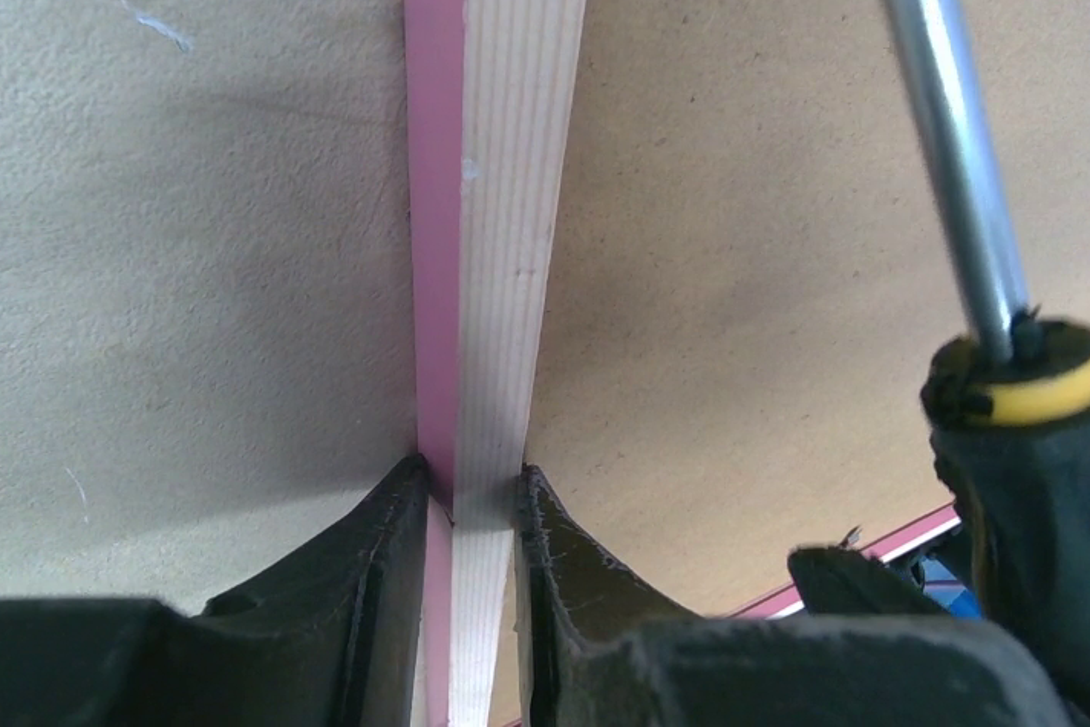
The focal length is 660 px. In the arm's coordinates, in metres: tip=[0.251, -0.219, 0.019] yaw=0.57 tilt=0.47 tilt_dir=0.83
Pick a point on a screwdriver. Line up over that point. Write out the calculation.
Screwdriver: pixel (1031, 394)
Where the gripper would land: (472, 473)
Offset right in the picture ~ 0.039 m
Offset up in the picture ~ 0.068 m
Picture right, in the arm's axes = (cos(yaw), sin(yaw)) = (cos(0.57), sin(0.57)) = (0.842, 0.540)
Picture up, in the arm's axes = (-sin(yaw), cos(yaw)) = (-0.540, 0.842)
Move = offset right * picture right + offset up * picture up = 0.039 * (0.842, 0.540) + 0.068 * (-0.540, 0.842) = (-0.004, 0.078) m
New position = tip + move = (0.251, -0.219) + (-0.004, 0.078) = (0.247, -0.141) m
Length of the move = sqrt((-0.004)**2 + 0.078**2) = 0.078 m
Lined up to begin with (within 0.02 m)? 0.078 >= 0.02, so no
